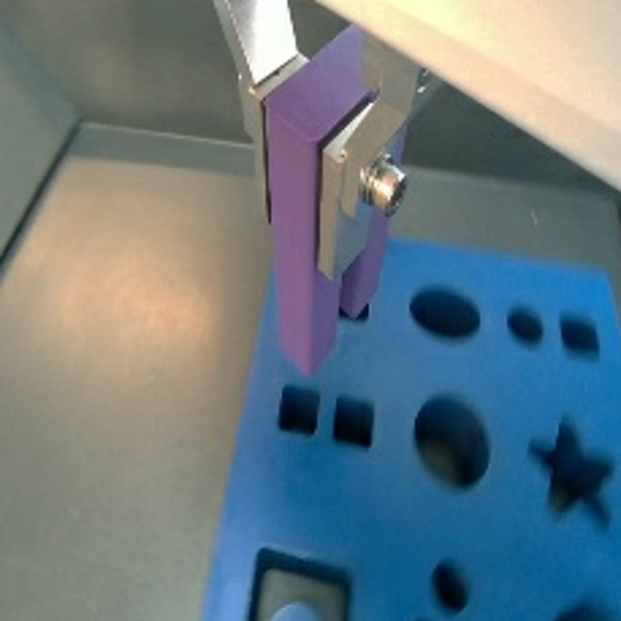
Tell me if the blue board @ x=532, y=549 is beyond 20 in from the camera.
no

What distance is pixel x=212, y=258 from the camera at? Use inches.
around 14.5 in

Distance of pixel x=332, y=448 from the lens? Use inches.
around 9.7 in

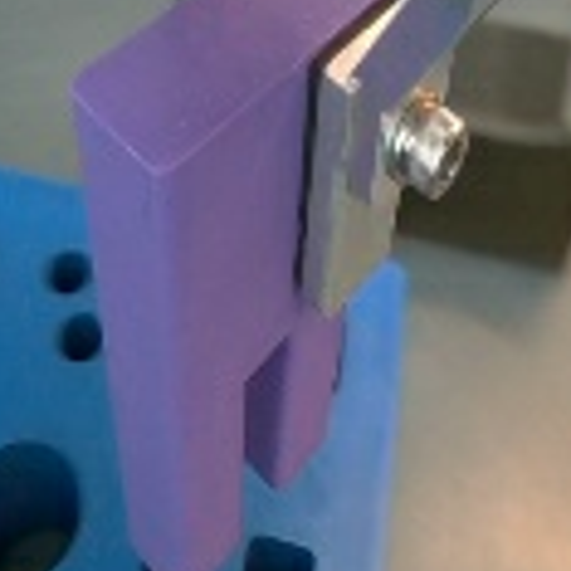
Tell me if pixel x=485, y=148 is beyond 19 in from the camera.
no

What distance is pixel x=329, y=456 from the camera at? Use inches.
around 10.8 in

Distance of pixel x=275, y=305 from the lens? Use inches.
around 5.9 in

